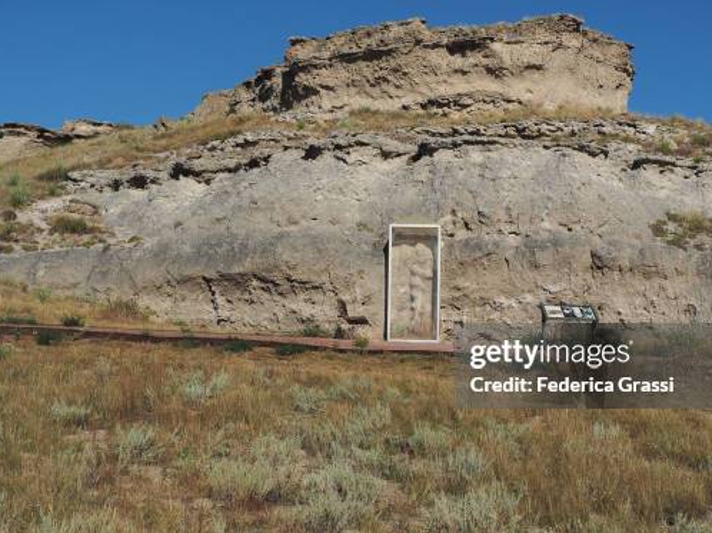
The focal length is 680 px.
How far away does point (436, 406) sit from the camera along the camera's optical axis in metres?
9.65

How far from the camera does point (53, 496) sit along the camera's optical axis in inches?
223

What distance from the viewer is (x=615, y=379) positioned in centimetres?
1185

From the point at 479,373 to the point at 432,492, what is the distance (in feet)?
23.2

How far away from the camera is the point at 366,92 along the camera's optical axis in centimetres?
2738

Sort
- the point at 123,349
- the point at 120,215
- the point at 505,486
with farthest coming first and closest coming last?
the point at 120,215 → the point at 123,349 → the point at 505,486

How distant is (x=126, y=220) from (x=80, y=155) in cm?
1367

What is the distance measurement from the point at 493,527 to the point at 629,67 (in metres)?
27.2

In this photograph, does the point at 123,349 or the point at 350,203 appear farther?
the point at 350,203

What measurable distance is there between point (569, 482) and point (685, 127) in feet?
71.4

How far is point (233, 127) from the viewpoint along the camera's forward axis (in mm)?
28193

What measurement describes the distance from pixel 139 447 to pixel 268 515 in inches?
85.0

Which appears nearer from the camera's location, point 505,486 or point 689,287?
point 505,486

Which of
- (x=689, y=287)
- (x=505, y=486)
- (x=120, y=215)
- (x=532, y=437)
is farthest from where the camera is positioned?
(x=120, y=215)

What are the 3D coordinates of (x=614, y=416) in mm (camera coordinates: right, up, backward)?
(3612, -2100, -9436)

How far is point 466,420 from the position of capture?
29.3 ft

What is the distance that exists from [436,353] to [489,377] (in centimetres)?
214

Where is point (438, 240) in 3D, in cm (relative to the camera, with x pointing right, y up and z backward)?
(238, 75, -1959)

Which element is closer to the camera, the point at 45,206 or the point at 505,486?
the point at 505,486

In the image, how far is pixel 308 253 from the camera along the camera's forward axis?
2028cm

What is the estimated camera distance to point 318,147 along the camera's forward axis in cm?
2319

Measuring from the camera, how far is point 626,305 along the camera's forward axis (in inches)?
740

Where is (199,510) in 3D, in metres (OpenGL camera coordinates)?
(-1.35, -2.11, -5.93)
